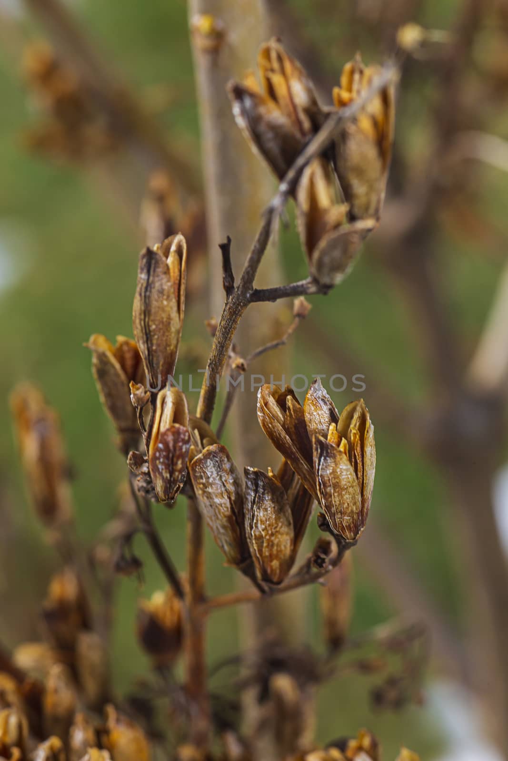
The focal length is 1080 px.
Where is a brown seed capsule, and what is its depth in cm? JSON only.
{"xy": [364, 141], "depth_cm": 9.1}
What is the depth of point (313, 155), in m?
0.090
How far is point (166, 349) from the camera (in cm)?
8.4
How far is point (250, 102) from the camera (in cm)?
9.1
